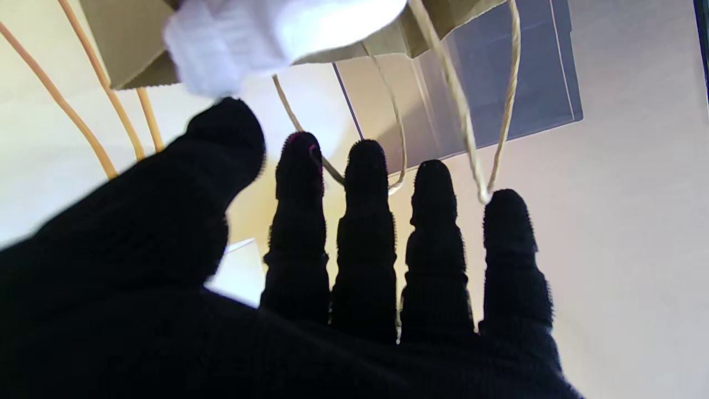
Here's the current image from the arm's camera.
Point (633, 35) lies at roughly 0.456m from the camera.
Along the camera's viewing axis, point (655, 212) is 0.497m out.
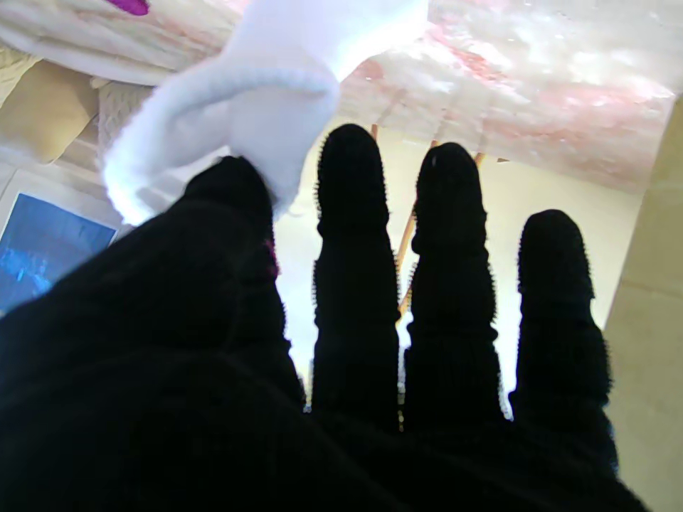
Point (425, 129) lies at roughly 0.391m from the camera.
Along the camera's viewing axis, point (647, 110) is 0.217m out.
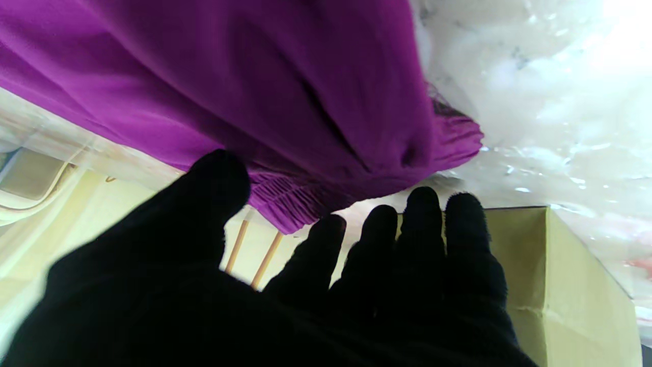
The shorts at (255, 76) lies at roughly 0.089m from the camera.
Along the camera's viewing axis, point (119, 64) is 0.104m out.
